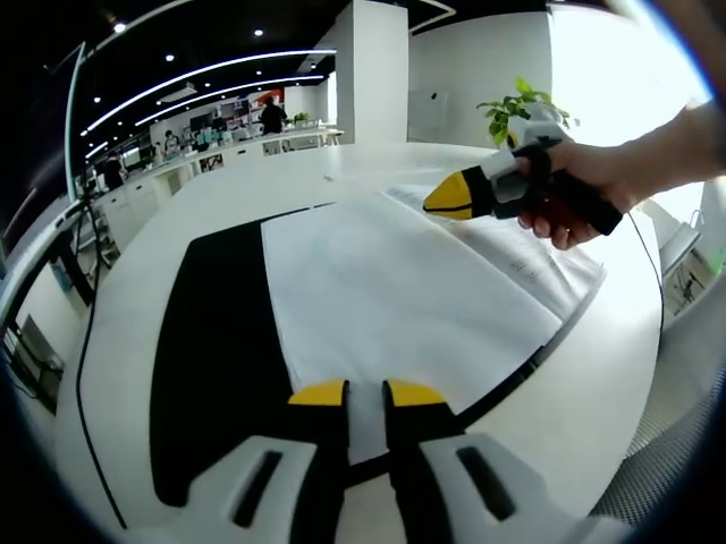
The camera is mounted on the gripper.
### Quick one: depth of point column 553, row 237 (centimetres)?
The depth of point column 553, row 237 is 16.9 centimetres.

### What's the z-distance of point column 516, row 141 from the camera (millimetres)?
The distance from the camera to point column 516, row 141 is 187 millimetres.

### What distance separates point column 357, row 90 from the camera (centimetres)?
Relative to the camera, point column 357, row 90 sits at a depth of 212.0 centimetres.

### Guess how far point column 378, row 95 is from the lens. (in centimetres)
Point column 378, row 95 appears at a camera distance of 224.3 centimetres.

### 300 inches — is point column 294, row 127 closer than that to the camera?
Yes

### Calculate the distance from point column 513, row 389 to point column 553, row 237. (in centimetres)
The 3D distance between point column 513, row 389 and point column 553, row 237 comes to 14.5 centimetres.

